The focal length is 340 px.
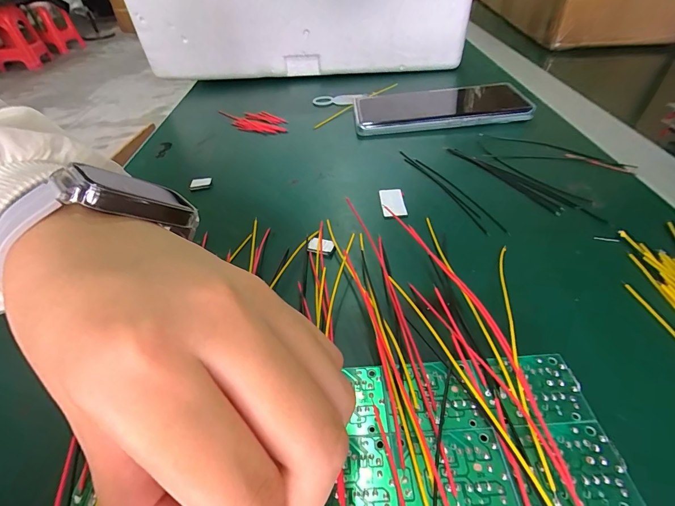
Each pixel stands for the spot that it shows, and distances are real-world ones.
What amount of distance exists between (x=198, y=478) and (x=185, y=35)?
1.551 feet

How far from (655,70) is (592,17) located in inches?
4.94

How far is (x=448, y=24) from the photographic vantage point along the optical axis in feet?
1.26

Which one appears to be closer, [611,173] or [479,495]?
[479,495]

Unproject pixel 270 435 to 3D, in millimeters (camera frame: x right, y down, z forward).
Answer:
(-16, 43, 80)

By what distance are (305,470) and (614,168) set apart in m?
0.29

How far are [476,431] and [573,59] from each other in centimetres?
60.1

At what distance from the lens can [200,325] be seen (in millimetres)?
79

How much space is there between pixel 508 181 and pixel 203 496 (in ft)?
0.84

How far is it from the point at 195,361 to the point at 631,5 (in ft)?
2.17

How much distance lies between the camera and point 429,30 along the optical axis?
38.3 centimetres

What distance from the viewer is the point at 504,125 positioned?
0.32 meters

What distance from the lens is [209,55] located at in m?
0.42

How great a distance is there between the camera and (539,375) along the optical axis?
129 mm

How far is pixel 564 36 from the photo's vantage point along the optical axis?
504mm

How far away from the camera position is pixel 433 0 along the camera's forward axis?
35.5cm

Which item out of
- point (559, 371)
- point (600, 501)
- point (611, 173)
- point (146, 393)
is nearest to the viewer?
point (146, 393)

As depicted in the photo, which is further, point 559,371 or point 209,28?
point 209,28

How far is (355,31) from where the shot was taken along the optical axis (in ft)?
1.27

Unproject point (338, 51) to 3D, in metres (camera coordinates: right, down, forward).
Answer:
(0.001, -0.238, 0.404)

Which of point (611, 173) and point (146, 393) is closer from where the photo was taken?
point (146, 393)

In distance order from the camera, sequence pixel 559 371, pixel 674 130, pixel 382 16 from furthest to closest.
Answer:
pixel 382 16
pixel 674 130
pixel 559 371

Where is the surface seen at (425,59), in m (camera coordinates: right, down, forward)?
(0.107, -0.235, 0.417)
